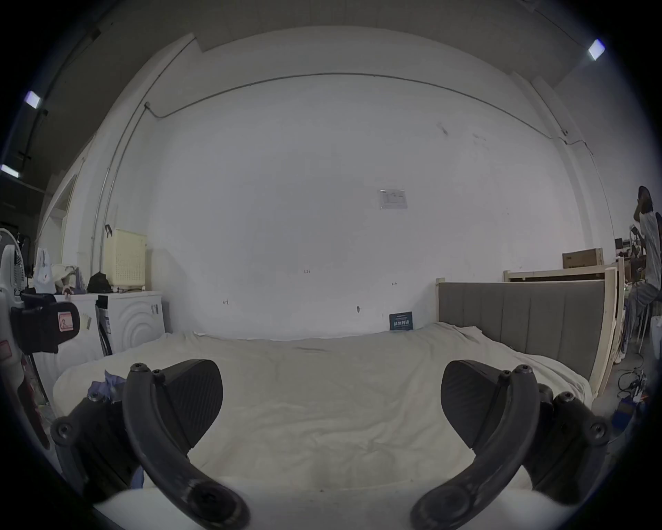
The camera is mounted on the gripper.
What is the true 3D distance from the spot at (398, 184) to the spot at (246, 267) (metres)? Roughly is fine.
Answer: 1.3 m
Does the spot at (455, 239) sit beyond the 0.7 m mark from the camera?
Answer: yes
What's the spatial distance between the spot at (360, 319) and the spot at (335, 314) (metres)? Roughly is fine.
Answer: 0.2 m
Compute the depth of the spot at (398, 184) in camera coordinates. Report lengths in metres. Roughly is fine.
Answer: 1.4 m
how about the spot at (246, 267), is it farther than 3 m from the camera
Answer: no
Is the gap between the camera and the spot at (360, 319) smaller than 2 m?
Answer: yes
